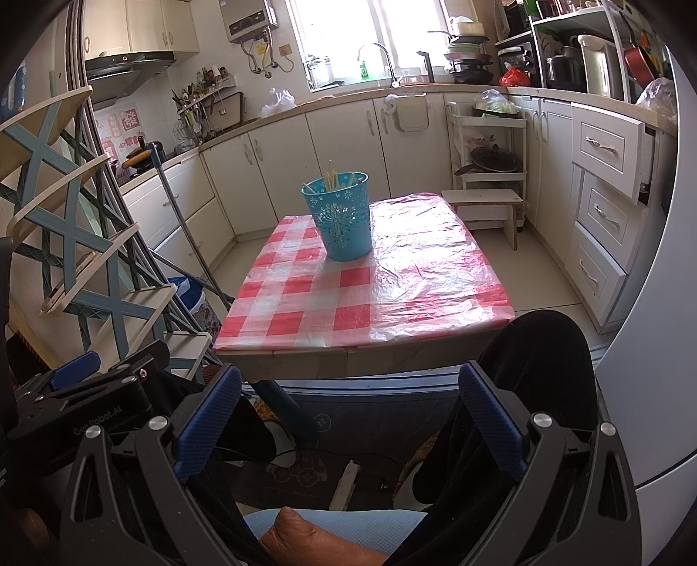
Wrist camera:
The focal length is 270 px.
Operator: Depth-wise, the spot at (520, 351) or the plastic tablecloth near (417, 261): which comes first? Reply in plain English.
Robot: When the spot at (520, 351) and the plastic tablecloth near (417, 261) are compared by distance to the camera, the closer is the spot at (520, 351).
Operator: How far from the camera would you say the spot at (401, 88) is? Reply in plain English.
Robot: The distance between the lens and the spot at (401, 88) is 105.5 centimeters.
Operator: camera to the spot at (342, 283) distance pls
Reply in plain English.
Robot: The photo places the spot at (342, 283) at a depth of 50.3 centimeters.
Operator: distance camera the spot at (285, 149)
Reply in plain English.
Robot: Measured from the camera, the spot at (285, 149) is 136.8 centimeters away.
